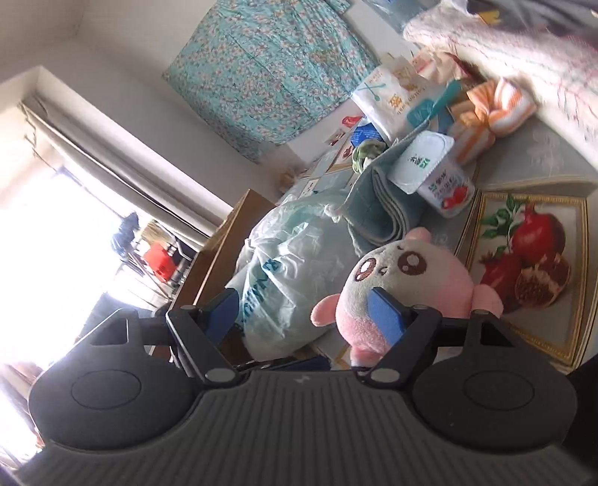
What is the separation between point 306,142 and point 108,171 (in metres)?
1.48

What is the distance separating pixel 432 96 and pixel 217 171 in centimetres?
182.3

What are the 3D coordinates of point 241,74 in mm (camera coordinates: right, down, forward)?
(-446, -1092, 1749)

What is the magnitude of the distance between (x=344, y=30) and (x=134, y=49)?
5.424ft

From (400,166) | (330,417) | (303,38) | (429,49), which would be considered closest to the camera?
(330,417)

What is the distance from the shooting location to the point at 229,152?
2.08 m

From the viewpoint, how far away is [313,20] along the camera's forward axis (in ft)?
4.69

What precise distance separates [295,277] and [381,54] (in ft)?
5.90

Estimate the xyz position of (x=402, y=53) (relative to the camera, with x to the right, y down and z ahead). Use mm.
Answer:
(637, -1136, 1485)

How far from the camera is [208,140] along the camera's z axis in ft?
6.56

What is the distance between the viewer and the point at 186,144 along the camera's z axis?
181.8 centimetres

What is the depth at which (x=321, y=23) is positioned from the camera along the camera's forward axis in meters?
1.44

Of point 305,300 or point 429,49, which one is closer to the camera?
point 305,300

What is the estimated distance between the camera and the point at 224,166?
197.0 cm

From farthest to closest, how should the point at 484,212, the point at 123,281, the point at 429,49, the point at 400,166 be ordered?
the point at 123,281, the point at 429,49, the point at 400,166, the point at 484,212

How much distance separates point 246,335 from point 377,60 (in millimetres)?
1832

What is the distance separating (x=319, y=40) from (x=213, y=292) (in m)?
1.75

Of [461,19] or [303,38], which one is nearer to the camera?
[461,19]

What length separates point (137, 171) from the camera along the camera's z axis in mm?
1673

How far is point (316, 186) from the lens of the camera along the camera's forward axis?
614mm

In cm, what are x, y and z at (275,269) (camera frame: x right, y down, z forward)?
(-2.9, 4.1, 28.4)

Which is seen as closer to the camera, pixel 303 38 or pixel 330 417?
pixel 330 417

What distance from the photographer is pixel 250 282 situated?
0.30 metres
